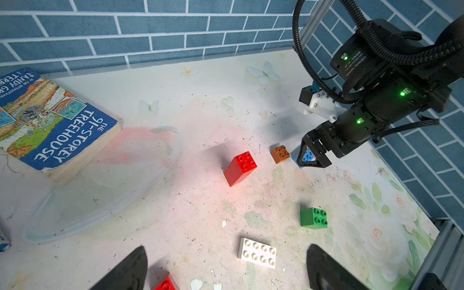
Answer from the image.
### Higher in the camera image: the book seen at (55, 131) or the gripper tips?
The book seen at (55, 131)

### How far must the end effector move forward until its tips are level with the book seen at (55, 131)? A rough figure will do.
Approximately 192 mm

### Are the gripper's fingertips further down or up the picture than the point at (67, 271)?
Up

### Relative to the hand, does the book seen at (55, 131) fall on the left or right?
Left

